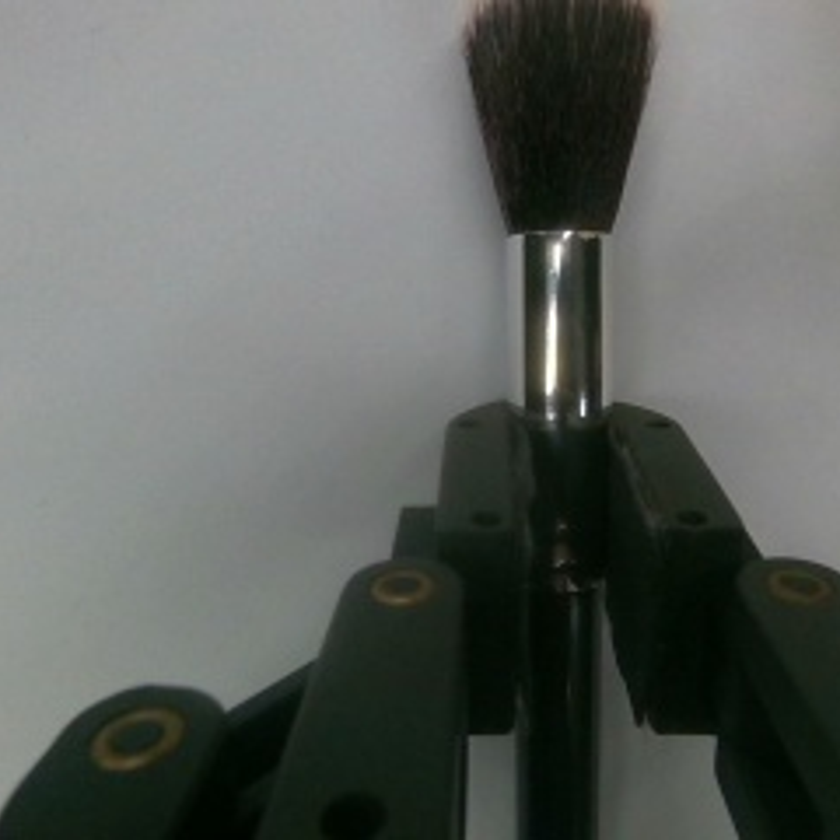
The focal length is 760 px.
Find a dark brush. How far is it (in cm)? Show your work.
Pixel: (561, 54)
Edges: (481, 117), (638, 117)
Size in pixels = 638 - 481 = 157 px
Actual size ≈ 1.7 cm
Depth = focal length * actual size / size in pixels = 760 * 1.7 / 157 = 8.2 cm
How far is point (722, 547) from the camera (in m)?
0.07
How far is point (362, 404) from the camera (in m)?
0.10
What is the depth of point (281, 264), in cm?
10.2
